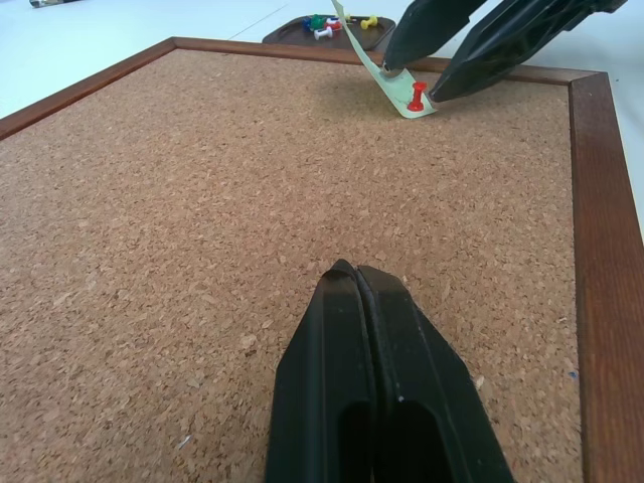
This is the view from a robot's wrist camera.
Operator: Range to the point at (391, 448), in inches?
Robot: 2.4 in
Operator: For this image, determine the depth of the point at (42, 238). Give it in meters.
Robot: 0.140 m
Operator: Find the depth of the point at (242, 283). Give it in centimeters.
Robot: 12.0 cm
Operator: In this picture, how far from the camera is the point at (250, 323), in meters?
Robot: 0.109 m
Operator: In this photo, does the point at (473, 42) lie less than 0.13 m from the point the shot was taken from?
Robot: no
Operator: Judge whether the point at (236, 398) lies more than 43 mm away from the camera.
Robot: yes
